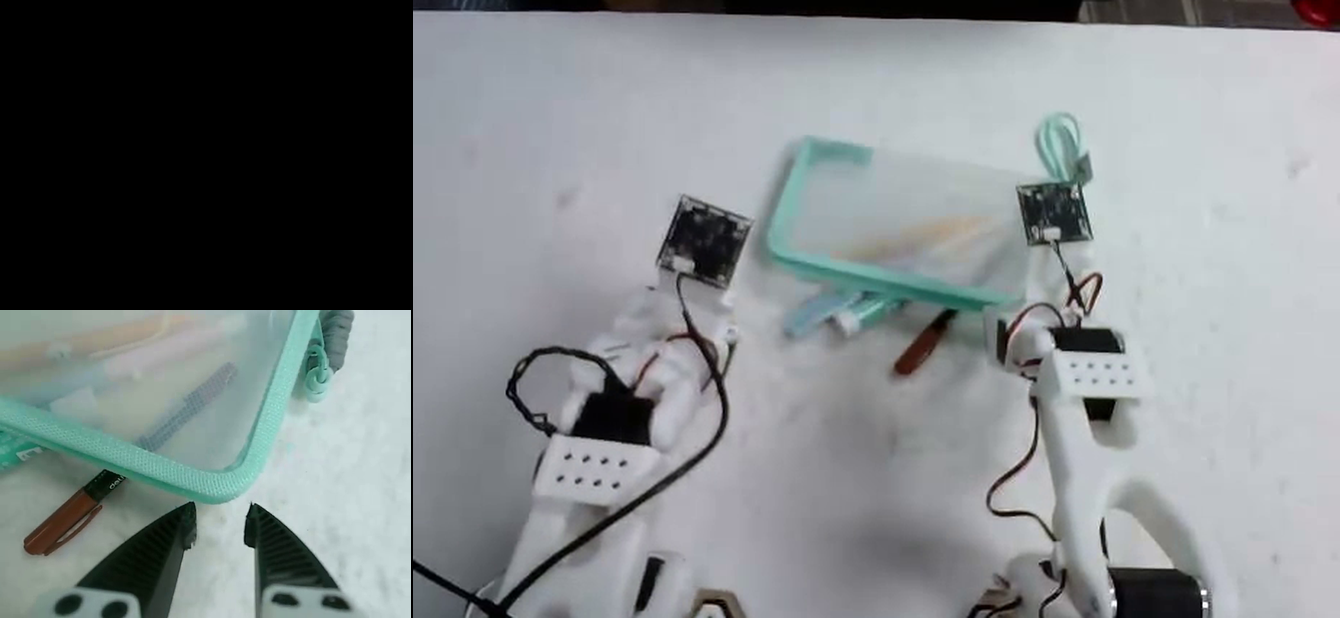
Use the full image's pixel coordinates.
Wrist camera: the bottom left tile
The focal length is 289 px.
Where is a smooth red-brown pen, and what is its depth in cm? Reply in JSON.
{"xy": [61, 518], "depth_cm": 14.6}
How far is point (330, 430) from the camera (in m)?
0.168
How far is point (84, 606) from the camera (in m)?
0.072
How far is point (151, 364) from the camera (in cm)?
16.8
